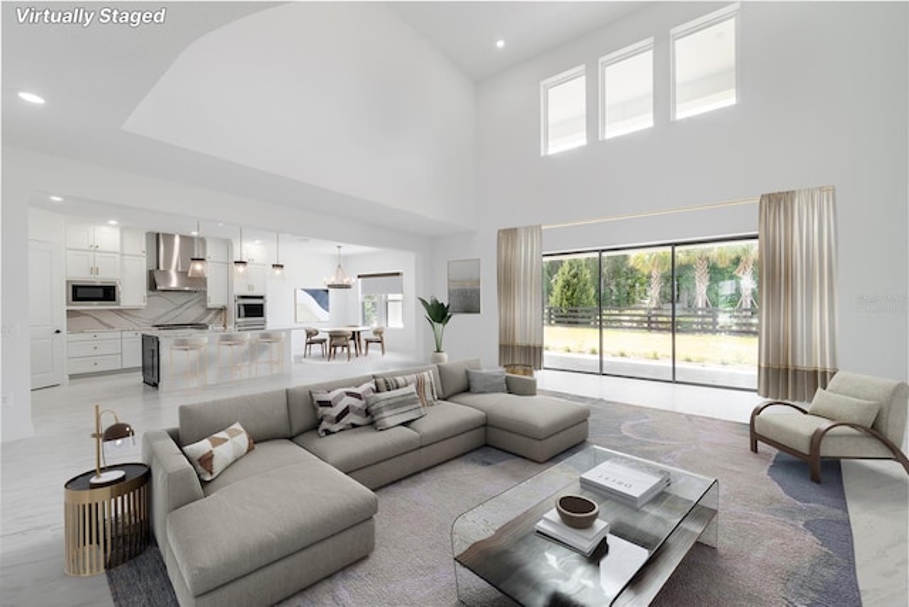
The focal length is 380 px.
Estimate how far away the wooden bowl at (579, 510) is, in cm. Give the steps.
Edge pixels: (556, 511), (599, 511)
Real size ≈ 20.1 cm
Size in the image = 599 - 556 = 43 px
Distance = focal length · real size / size in the image = 380 · 20.1 / 43 = 177.6 cm
